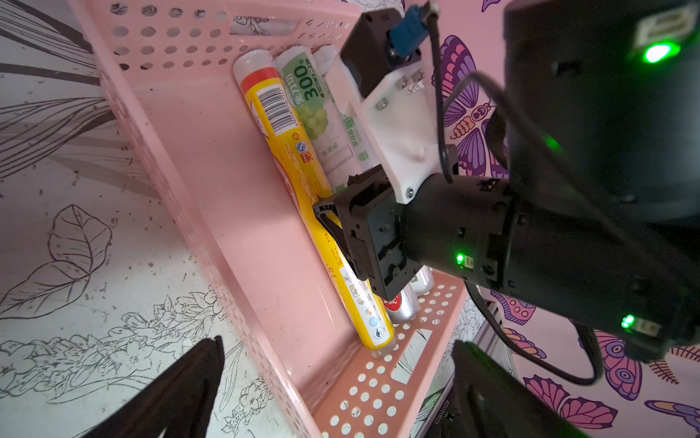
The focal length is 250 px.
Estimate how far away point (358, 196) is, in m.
0.145
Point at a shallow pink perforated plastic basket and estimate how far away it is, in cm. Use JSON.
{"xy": [173, 98], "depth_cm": 19.8}
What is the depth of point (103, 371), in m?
0.151
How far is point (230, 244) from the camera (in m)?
0.209
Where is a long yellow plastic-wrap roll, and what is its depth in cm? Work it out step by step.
Pixel: (256, 75)
Edge pixels: (246, 53), (383, 354)
Apparent span = √((383 − 246)² + (354 − 53)²) = 331 px
Actual span ≈ 29.7 cm
Depth = focal length × actual span ÷ apparent span = 250 × 29.7 ÷ 331 = 22.4 cm
